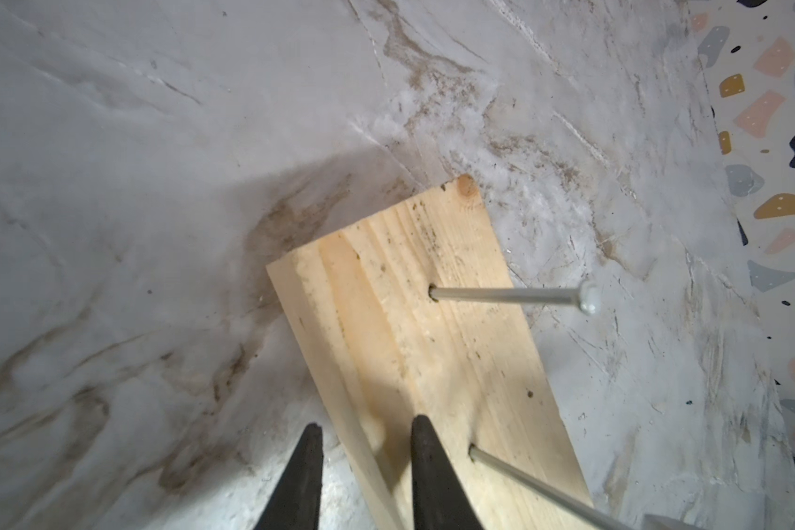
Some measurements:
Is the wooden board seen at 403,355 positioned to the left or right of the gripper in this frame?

Right.

